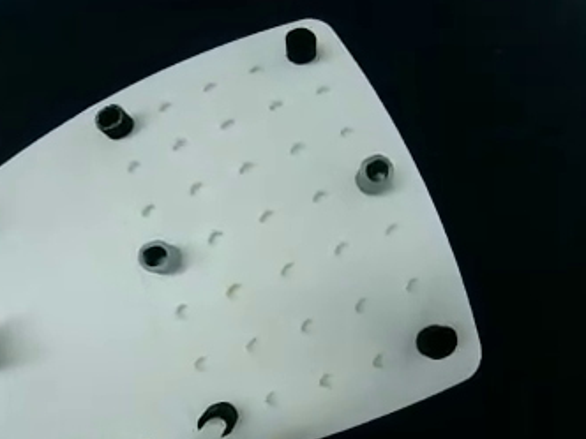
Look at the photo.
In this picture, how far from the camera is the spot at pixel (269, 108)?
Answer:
The spot at pixel (269, 108) sits about 14.1 cm away.
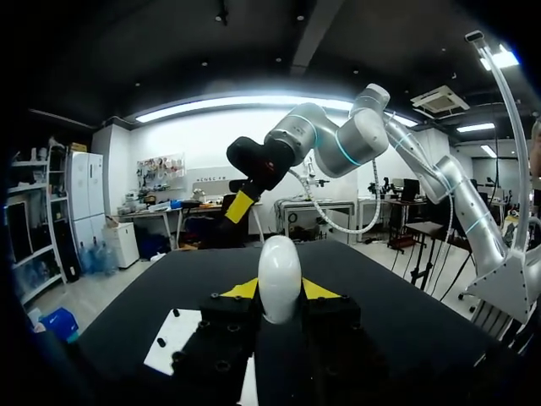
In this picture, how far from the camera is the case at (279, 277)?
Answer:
The case at (279, 277) sits about 9.7 cm away.
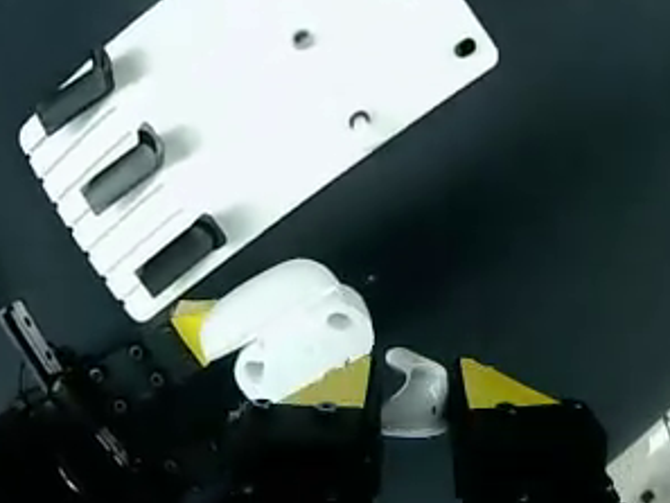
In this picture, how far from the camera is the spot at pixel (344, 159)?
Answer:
The spot at pixel (344, 159) sits about 28.5 cm away.
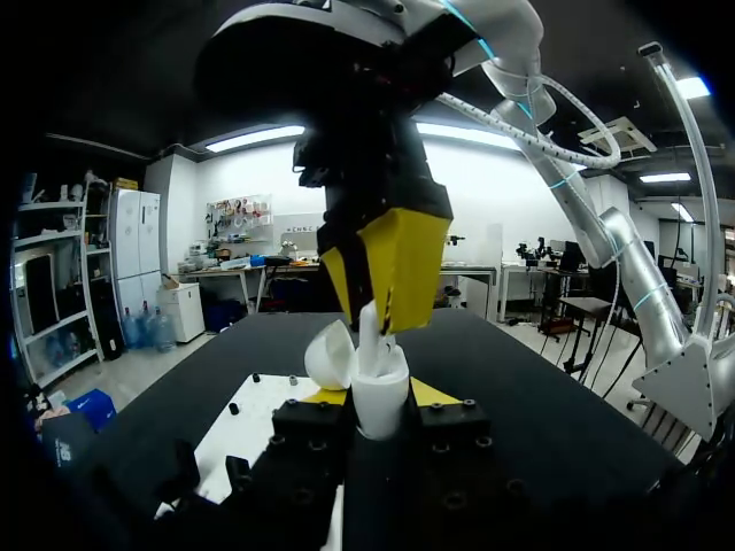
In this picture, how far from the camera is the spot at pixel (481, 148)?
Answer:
The spot at pixel (481, 148) sits about 296.2 cm away.
